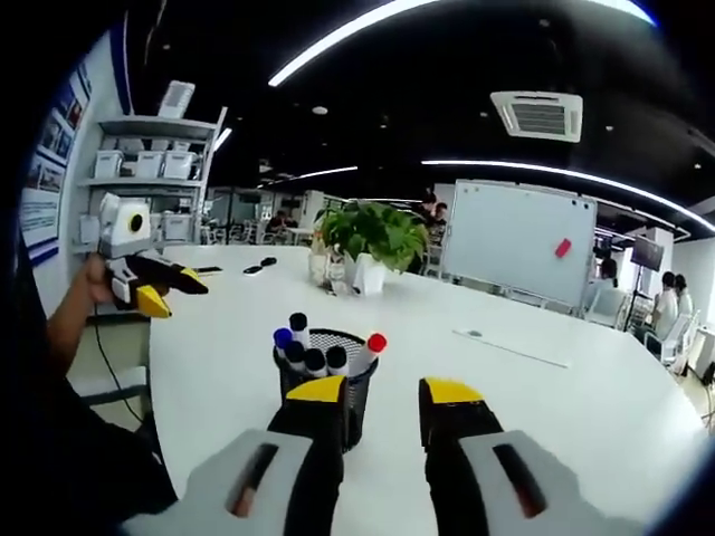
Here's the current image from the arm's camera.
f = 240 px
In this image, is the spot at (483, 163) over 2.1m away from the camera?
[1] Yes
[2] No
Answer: 1
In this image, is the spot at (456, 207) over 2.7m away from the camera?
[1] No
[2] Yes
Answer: 1
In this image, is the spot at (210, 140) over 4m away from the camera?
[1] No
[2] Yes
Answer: 1
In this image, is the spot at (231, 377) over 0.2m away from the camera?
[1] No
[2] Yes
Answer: 2
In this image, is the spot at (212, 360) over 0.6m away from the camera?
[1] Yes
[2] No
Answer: 2
